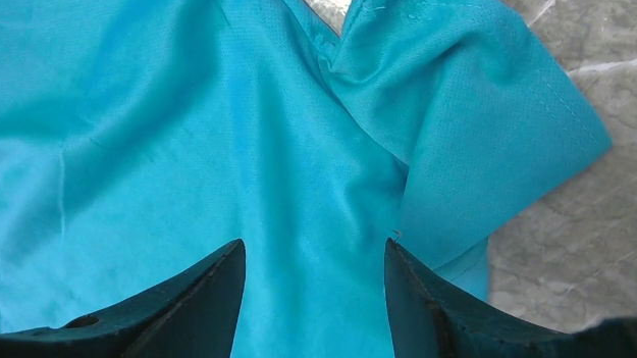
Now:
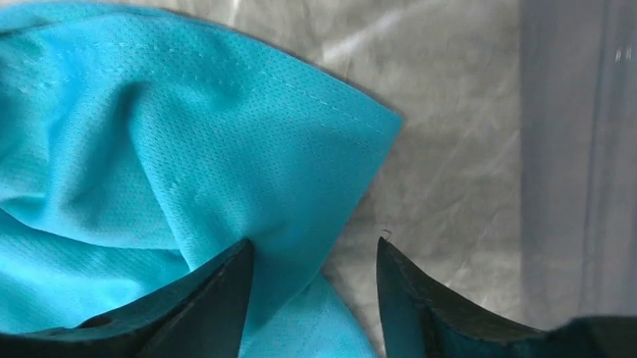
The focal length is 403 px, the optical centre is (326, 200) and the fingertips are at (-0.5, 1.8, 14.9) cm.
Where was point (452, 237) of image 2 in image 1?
[598, 246]
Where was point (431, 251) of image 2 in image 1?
[576, 250]
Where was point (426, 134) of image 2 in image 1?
[623, 155]
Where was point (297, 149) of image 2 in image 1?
[529, 130]
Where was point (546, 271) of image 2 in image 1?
out of view
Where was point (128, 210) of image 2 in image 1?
[397, 117]
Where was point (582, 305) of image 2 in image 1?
out of view
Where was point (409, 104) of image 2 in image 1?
[621, 128]
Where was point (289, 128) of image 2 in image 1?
[532, 114]
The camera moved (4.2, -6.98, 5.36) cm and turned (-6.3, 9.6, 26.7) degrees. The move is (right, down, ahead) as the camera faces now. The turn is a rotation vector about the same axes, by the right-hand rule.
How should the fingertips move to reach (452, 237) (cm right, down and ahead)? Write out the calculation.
In image 1: (598, 246)
Lens distortion: small
Corrected for the turn = (598, 246) rotated by (6.3, -9.6, -26.7) degrees = (496, 99)
Parallax in y = 99 − 237 = -138 px
Pixels from centre = 99 − 200 = -101 px
Depth = (focal length × move down − pixels from centre × move ahead) ÷ parallax = (403 × (-6.98) − (-101) × 5.36) ÷ (-138) = (-2812.94 − (-541.36)) ÷ (-138) = -2271.58 ÷ (-138) = 16.5 cm
Right of the camera = (x − centre x) × depth ÷ focal length = (452 − 326) × 16.5 ÷ 403 = 5.2 cm
Down from the camera = (y − centre y) × depth ÷ focal length = (237 − 200) × 16.5 ÷ 403 = 1.5 cm
Offset = (right, down, depth) − fingertips = (5.2, 1.5, 16.5) − (-0.5, 1.8, 14.9) = (5.7, -0.3, 1.6) cm
If I closed now, would that point be between the fingertips? no
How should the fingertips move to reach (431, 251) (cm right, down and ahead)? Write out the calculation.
In image 1: (576, 250)
Lens distortion: small
Corrected for the turn = (576, 250) rotated by (6.3, -9.6, -26.7) degrees = (480, 111)
Parallax in y = 111 − 251 = -140 px
Pixels from centre = 111 − 200 = -89 px
Depth = (focal length × move down − pixels from centre × move ahead) ÷ parallax = (403 × (-6.98) − (-89) × 5.36) ÷ (-140) = (-2812.94 − (-477.04)) ÷ (-140) = -2335.9 ÷ (-140) = 16.7 cm
Right of the camera = (x − centre x) × depth ÷ focal length = (431 − 326) × 16.7 ÷ 403 = 4.4 cm
Down from the camera = (y − centre y) × depth ÷ focal length = (251 − 200) × 16.7 ÷ 403 = 2.1 cm
Offset = (right, down, depth) − fingertips = (4.4, 2.1, 16.7) − (-0.5, 1.8, 14.9) = (4.9, 0.3, 1.8) cm
If I closed now, would that point be between the fingertips? maybe
